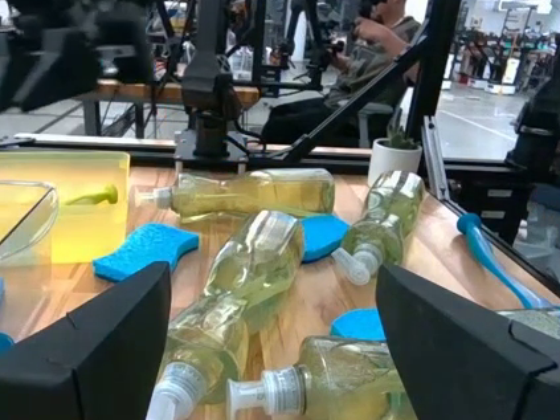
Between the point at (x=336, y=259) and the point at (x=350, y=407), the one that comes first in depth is the point at (x=350, y=407).
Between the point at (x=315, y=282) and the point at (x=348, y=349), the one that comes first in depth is the point at (x=348, y=349).
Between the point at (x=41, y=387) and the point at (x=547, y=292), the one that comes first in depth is the point at (x=41, y=387).
